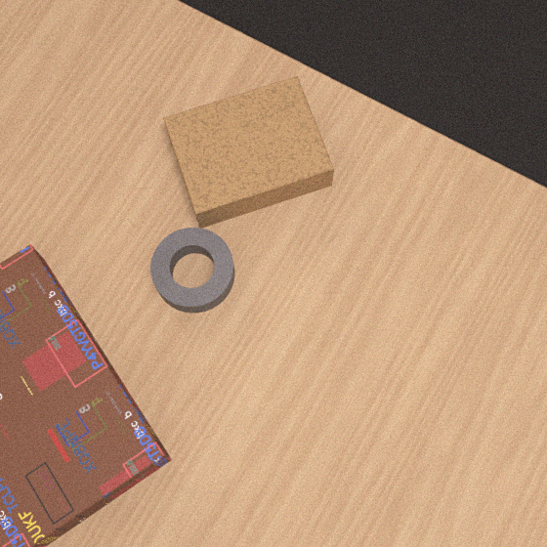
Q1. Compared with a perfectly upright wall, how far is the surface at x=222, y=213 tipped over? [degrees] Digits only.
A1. 0

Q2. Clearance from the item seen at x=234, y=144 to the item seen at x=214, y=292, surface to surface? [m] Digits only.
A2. 0.006

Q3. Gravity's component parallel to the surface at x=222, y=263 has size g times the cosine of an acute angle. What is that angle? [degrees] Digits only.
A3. 90

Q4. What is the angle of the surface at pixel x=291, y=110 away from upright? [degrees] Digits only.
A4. 90

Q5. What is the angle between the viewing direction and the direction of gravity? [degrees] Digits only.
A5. 17

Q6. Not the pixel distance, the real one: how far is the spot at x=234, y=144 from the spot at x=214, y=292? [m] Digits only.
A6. 0.110

